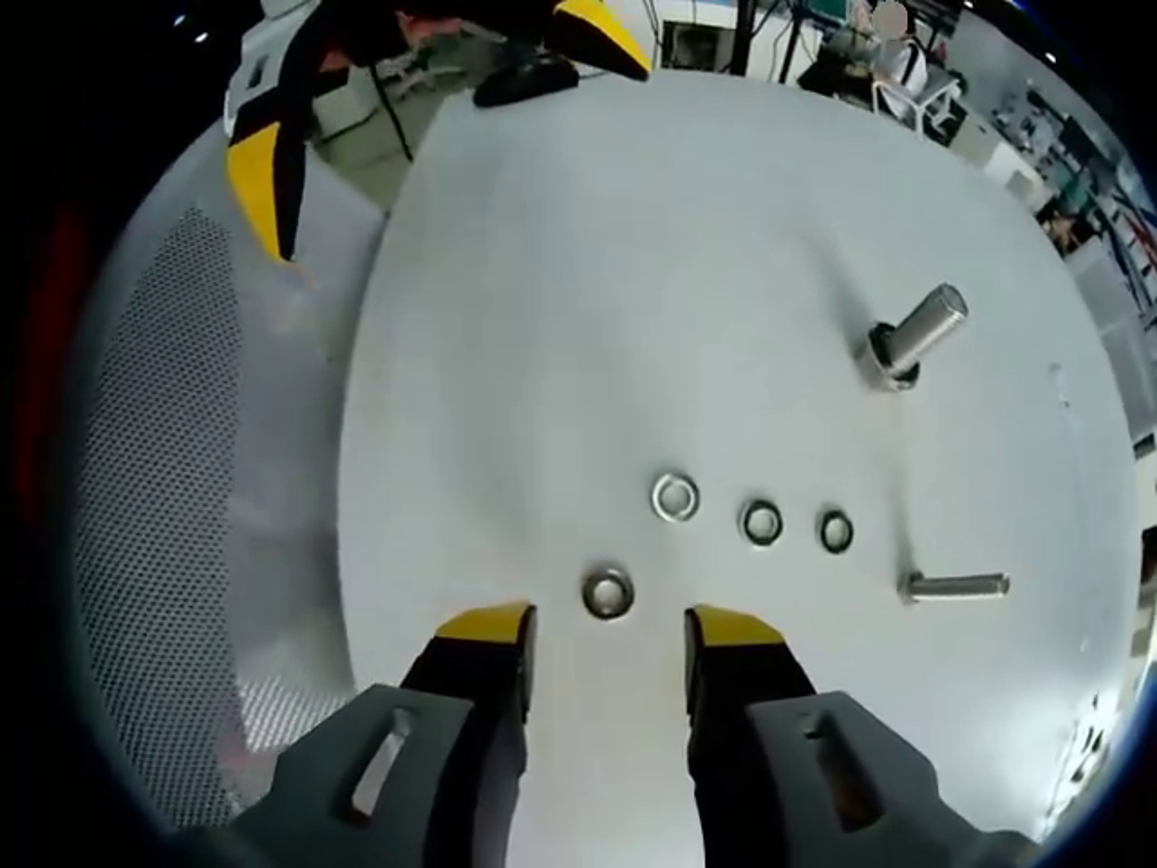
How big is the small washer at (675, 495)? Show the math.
Real span ≈ 1.9 cm
Opposite edges: (675, 474), (675, 521)
Apparent span = 521 - 474 = 47 px
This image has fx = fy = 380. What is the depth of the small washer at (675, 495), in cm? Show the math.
Distance from the camera = focal length · real span / apparent span = 380 · 1.9 / 47 = 15.4 cm
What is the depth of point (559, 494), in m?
0.15
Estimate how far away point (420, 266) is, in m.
0.20
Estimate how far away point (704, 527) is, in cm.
14.4
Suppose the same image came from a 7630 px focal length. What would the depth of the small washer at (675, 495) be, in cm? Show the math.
Distance from the camera = focal length · real span / apparent span = 7630 · 1.9 / 47 = 308.4 cm
